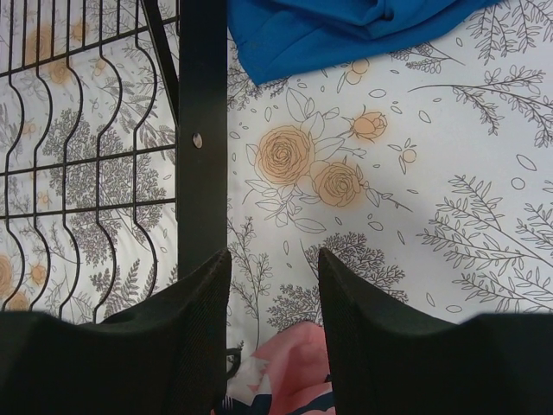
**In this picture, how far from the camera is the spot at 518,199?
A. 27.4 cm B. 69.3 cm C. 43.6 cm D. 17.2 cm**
D

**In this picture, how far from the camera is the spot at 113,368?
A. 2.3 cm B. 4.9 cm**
B

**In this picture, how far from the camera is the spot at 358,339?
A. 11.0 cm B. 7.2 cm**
B

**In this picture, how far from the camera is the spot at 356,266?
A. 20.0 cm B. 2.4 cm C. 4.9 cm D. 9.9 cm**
A

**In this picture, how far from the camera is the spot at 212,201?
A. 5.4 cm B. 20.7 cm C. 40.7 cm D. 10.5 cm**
B

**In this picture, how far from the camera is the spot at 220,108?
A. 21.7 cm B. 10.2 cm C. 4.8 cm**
A

